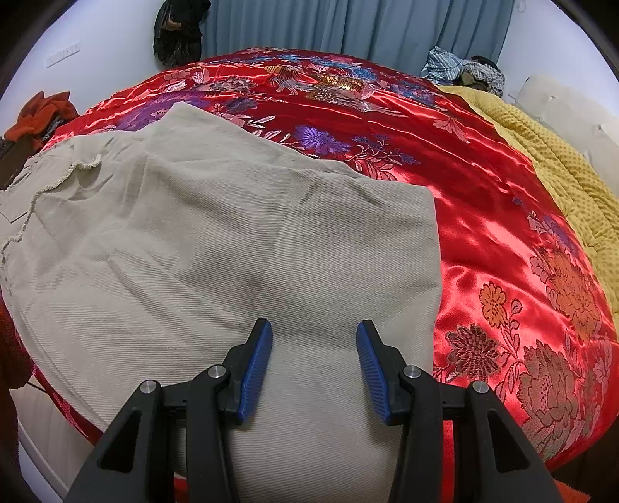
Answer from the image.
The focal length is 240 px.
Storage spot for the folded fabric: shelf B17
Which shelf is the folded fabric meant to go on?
Shelf B17
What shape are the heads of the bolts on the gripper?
Round
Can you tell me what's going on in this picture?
A black gripper with blue pads is held open over a piece of beige fabric lying on a shiny red floral bedspread, with a yellow textured cover to the right.
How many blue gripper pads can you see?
There are two blue gripper pads.
Along the viewing direction, how far away is point 489,356 (millimetres)? Format: JSON
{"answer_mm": 108}
Please report the distance between the lens and point 281,441. Answer in millimetres. Format: JSON
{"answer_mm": 72}
